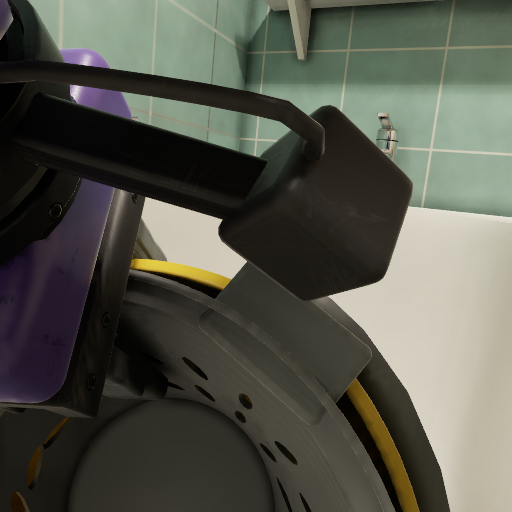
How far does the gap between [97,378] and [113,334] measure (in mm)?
14

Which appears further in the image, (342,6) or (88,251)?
(342,6)

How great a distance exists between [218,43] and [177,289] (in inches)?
37.19

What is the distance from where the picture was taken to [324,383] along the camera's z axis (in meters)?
0.138

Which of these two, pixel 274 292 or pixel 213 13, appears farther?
pixel 213 13

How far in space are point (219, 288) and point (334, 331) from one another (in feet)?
0.158

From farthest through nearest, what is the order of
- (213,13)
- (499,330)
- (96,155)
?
(213,13), (499,330), (96,155)

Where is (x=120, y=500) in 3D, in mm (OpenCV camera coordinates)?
(-77, 139, 261)

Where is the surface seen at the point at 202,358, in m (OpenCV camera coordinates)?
(-0.021, 0.040, 0.180)

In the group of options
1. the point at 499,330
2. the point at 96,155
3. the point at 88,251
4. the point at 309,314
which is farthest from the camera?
the point at 499,330

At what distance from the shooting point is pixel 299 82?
104.8 centimetres

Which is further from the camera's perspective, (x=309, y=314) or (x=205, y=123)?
(x=205, y=123)

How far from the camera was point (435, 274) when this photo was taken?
2.812 feet

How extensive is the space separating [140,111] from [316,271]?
0.774 m

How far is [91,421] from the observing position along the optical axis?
0.853 ft

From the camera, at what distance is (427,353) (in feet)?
2.780

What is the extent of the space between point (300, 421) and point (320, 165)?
9.7cm

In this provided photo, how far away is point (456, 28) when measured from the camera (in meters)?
0.906

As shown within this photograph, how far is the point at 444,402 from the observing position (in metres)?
0.797

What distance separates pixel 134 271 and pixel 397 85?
0.951 m

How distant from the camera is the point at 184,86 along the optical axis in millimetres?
64

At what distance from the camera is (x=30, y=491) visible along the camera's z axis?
0.242 meters

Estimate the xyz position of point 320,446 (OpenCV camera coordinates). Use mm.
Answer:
(19, 57, 137)
